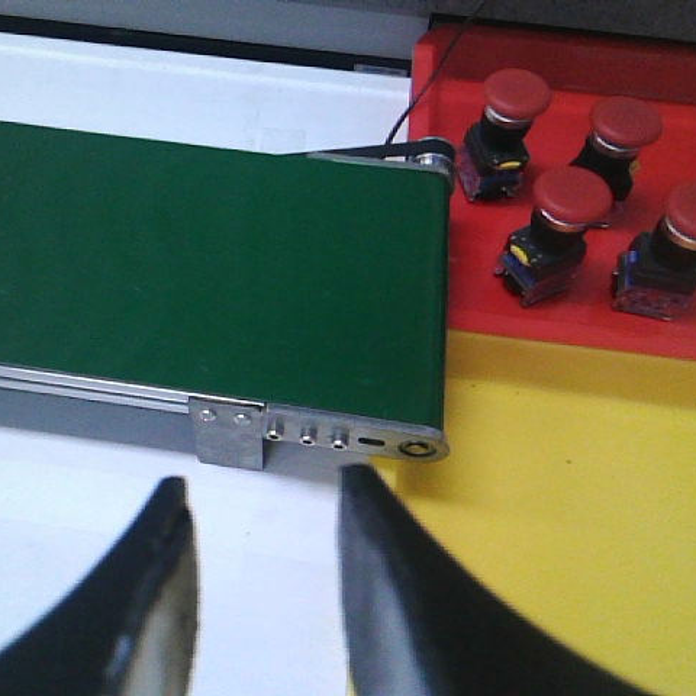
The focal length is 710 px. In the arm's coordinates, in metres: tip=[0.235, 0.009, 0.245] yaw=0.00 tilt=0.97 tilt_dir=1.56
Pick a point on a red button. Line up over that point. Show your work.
Red button: pixel (516, 93)
Where the gripper would land: below the image
Offset right in the image ~ 0.143 m
Offset up in the image ~ 0.302 m
Image right, in the arm's axes = (cos(yaw), sin(yaw)) = (cos(0.00), sin(0.00)) = (1.000, 0.000)
Image up, in the arm's axes = (-sin(yaw), cos(yaw)) = (0.000, 1.000)
Move = offset right * image right + offset up * image up = 0.143 * (1.000, 0.000) + 0.302 * (0.000, 1.000) = (0.143, 0.302) m
Target = tip + move = (0.235, 0.009) + (0.143, 0.302) = (0.378, 0.311) m
Distance to move = sqrt(0.143**2 + 0.302**2) = 0.334 m
Lined up already (within 0.02 m)? 0.334 >= 0.02, so no
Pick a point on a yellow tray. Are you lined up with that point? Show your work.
Yellow tray: pixel (577, 493)
Where the gripper would land: below the image
Offset right in the image ~ 0.153 m
Offset up in the image ~ 0.098 m
Image right, in the arm's axes = (cos(yaw), sin(yaw)) = (cos(0.00), sin(0.00)) = (1.000, 0.000)
Image up, in the arm's axes = (-sin(yaw), cos(yaw)) = (0.000, 1.000)
Move = offset right * image right + offset up * image up = 0.153 * (1.000, 0.000) + 0.098 * (0.000, 1.000) = (0.153, 0.098) m
Target = tip + move = (0.235, 0.009) + (0.153, 0.098) = (0.388, 0.107) m
Distance to move = sqrt(0.153**2 + 0.098**2) = 0.182 m
Lined up (within 0.02 m)? 0.182 >= 0.02, so no
